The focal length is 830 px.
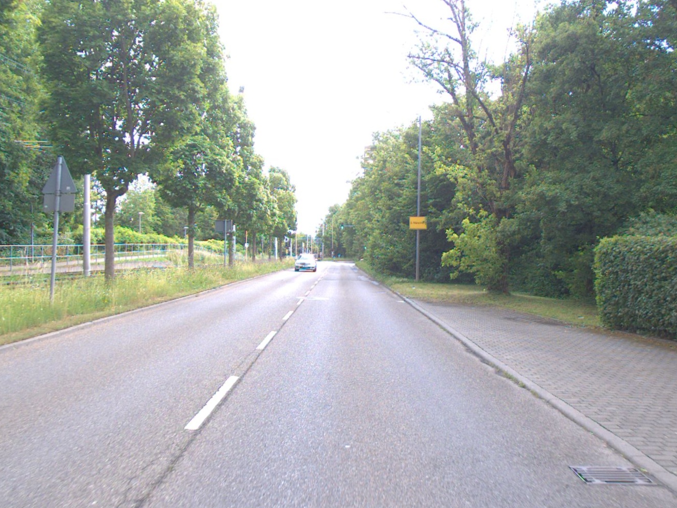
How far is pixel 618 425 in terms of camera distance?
752cm

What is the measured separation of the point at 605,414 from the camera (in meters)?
8.05

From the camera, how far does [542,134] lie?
2371 centimetres

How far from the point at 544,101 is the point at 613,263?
999cm

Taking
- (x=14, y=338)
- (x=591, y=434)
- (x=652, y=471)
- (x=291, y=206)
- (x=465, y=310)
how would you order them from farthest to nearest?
(x=291, y=206) > (x=465, y=310) > (x=14, y=338) > (x=591, y=434) > (x=652, y=471)

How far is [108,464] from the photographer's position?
6081 millimetres

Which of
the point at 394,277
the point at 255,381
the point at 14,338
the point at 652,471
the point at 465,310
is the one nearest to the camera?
the point at 652,471

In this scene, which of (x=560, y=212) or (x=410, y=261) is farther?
(x=410, y=261)

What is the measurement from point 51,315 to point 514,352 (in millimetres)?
8669

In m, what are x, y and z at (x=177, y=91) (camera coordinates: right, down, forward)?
(-4.09, -3.94, 21.33)

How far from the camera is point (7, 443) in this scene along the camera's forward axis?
6.64m

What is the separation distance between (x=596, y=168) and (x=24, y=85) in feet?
110

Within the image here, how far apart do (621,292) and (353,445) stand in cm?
1124

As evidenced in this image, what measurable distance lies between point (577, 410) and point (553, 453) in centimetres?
184

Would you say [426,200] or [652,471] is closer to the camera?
[652,471]

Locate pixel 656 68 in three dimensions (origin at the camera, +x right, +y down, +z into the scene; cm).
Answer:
(838, -467, 2166)

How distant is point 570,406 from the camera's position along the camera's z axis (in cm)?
845

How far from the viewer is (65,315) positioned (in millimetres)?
16662

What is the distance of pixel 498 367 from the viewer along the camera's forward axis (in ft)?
39.1

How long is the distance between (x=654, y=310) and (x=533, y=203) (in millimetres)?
7782

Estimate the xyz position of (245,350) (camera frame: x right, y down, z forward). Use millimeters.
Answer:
(-1475, 1459, 13296)

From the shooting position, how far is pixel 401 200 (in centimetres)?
4335

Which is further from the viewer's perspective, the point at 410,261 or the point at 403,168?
the point at 403,168
